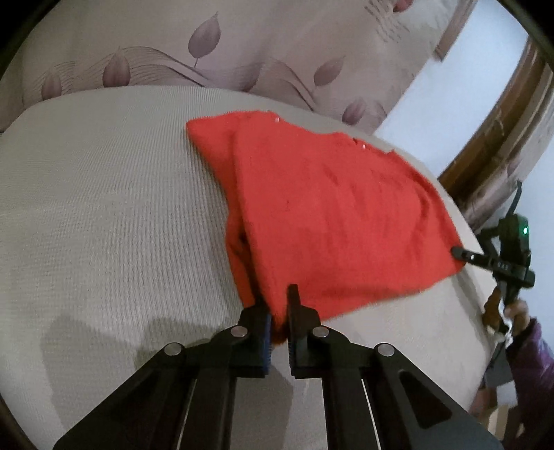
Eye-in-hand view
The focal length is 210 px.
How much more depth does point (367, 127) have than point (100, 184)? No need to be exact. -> That's about 35cm.
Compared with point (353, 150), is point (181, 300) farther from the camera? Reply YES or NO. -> NO
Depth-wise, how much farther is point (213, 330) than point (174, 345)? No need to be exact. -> It's 5cm farther away.
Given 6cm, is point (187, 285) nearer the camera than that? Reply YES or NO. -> NO
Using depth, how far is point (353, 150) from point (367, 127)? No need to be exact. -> Roughly 26cm in a straight line.
